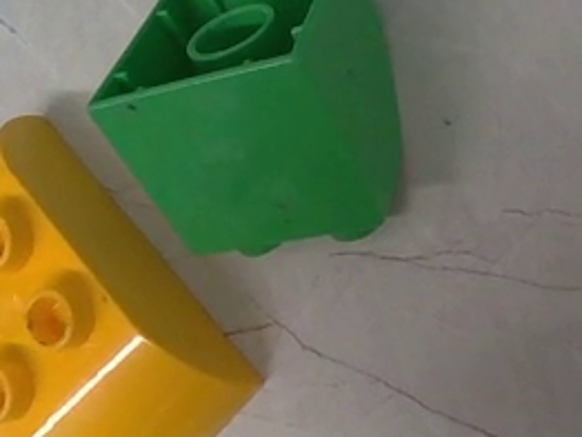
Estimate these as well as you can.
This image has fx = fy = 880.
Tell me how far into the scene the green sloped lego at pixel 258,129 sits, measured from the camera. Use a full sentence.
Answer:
From the viewpoint of this photo, the green sloped lego at pixel 258,129 is 4.4 in away.
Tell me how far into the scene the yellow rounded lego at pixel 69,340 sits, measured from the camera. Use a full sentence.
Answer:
From the viewpoint of this photo, the yellow rounded lego at pixel 69,340 is 5.2 in away.
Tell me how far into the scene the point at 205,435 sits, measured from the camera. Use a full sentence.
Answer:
From the viewpoint of this photo, the point at 205,435 is 5.6 in away.
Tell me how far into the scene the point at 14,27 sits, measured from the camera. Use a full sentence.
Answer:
From the viewpoint of this photo, the point at 14,27 is 6.6 in away.
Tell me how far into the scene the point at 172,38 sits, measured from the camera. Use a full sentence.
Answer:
From the viewpoint of this photo, the point at 172,38 is 5.3 in away.
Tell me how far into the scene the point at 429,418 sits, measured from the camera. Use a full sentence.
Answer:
From the viewpoint of this photo, the point at 429,418 is 5.1 in away.
